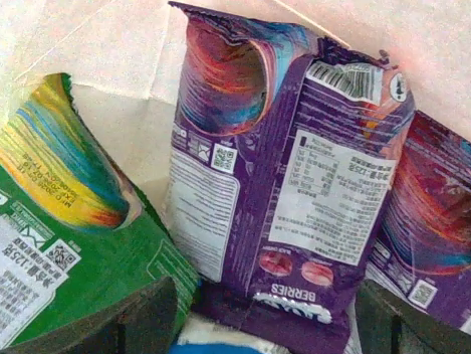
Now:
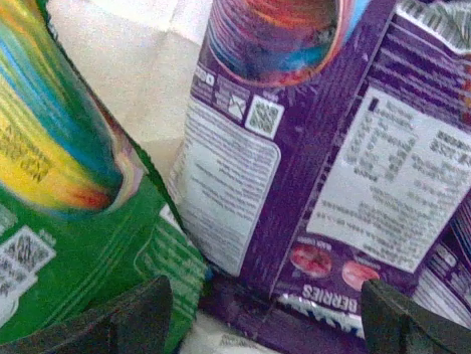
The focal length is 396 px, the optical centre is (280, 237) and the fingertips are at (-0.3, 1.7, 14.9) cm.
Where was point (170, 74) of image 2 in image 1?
[154, 130]
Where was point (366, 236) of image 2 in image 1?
[315, 241]
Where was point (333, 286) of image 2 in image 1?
[295, 282]
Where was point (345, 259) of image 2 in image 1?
[303, 260]
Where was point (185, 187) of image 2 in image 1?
[173, 216]
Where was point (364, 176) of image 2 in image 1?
[305, 194]
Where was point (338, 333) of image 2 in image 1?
[303, 319]
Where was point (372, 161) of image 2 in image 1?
[309, 182]
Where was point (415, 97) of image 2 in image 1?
[330, 134]
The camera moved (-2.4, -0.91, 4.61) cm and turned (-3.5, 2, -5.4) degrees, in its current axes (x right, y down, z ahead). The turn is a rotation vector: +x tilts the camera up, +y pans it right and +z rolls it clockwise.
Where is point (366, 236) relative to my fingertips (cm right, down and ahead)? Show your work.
Match in image 1: (315, 241)
Lens distortion: small
Without the rotation = (315, 241) rotated by (3.5, -2, 5.4) degrees = (302, 219)
Disparity in x = 302 - 366 = -64 px
Pixels from centre = 302 - 280 = 22 px
Depth = (focal length * move right - pixels from centre * move ahead) / disparity = (396 * (-2.4) - 22 * 4.61) / (-64) = (-950.4 - 101.42) / (-64) = -1051.82 / (-64) = 16.4 cm
Right of the camera = (x - centre x) * depth / focal length = (366 - 280) * 16.4 / 396 = 3.6 cm
Down from the camera = (y - centre y) * depth / focal length = (236 - 237) * 16.4 / 396 = 0.0 cm
From the fingertips = (right, down, depth) - fingertips = (3.6, 0.0, 16.4) - (-0.3, 1.7, 14.9) = (3.9, -1.7, 1.5) cm
Between the fingers? no
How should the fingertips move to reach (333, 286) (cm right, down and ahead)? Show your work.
Match in image 1: (295, 282)
Lens distortion: small
Without the rotation = (295, 282) rotated by (3.5, -2, 5.4) degrees = (278, 258)
Disparity in x = 278 - 333 = -55 px
Pixels from centre = 278 - 280 = -2 px
Depth = (focal length * move right - pixels from centre * move ahead) / disparity = (396 * (-2.4) - (-2) * 4.61) / (-55) = (-950.4 - (-9.22)) / (-55) = -941.18 / (-55) = 17.1 cm
Right of the camera = (x - centre x) * depth / focal length = (333 - 280) * 17.1 / 396 = 2.3 cm
Down from the camera = (y - centre y) * depth / focal length = (286 - 237) * 17.1 / 396 = 2.1 cm
From the fingertips = (right, down, depth) - fingertips = (2.3, 2.1, 17.1) - (-0.3, 1.7, 14.9) = (2.6, 0.4, 2.2) cm
Between the fingers? no
